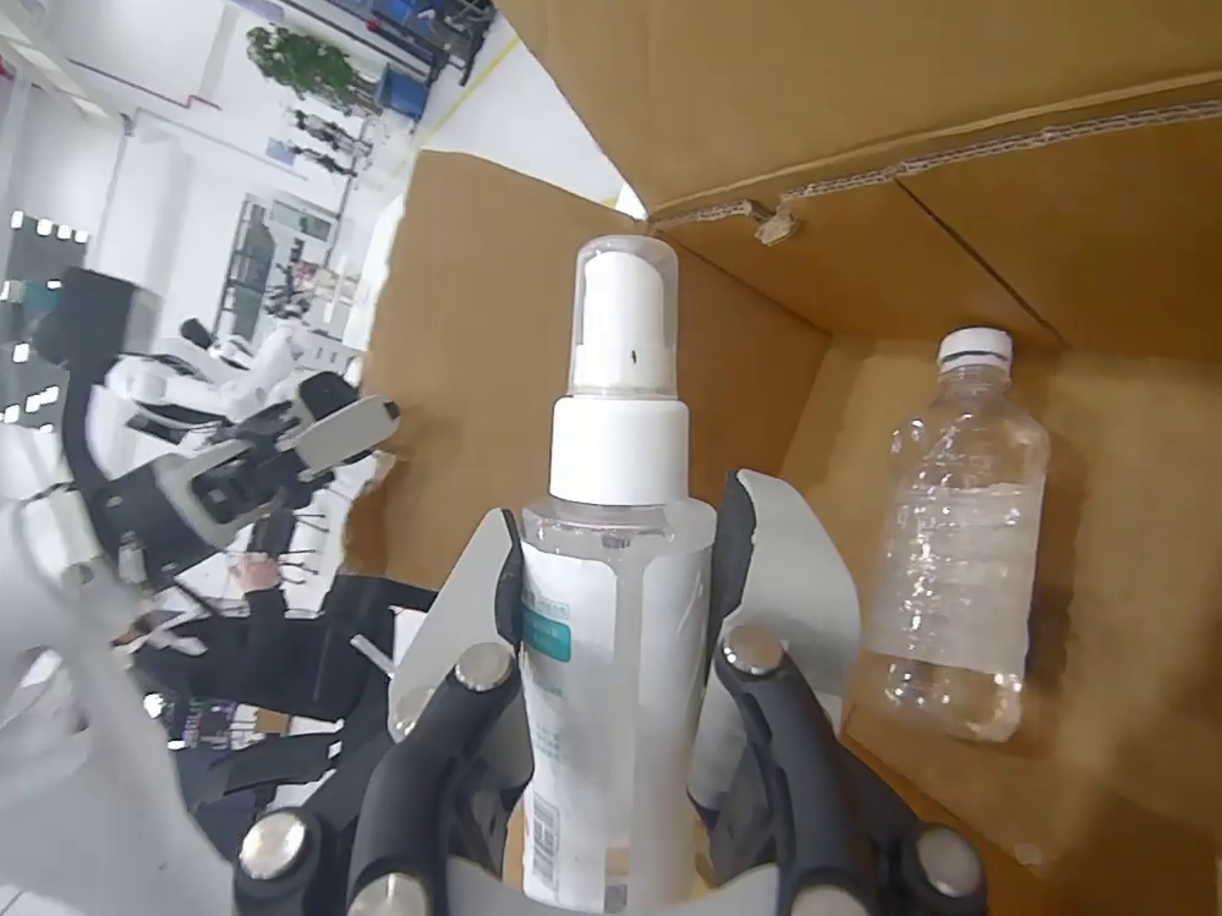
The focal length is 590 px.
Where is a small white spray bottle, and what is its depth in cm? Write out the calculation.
Position in the image: (617, 548)
Edge pixels: (525, 573), (707, 573)
Apparent size = 707 - 525 = 182 px
Real size: about 3.4 cm
Depth = focal length * real size / apparent size = 590 * 3.4 / 182 = 11.0 cm
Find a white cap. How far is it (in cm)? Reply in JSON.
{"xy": [970, 346], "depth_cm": 26.4}
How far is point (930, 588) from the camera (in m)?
0.254
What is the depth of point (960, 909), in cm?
6.3
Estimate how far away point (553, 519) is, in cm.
10.9
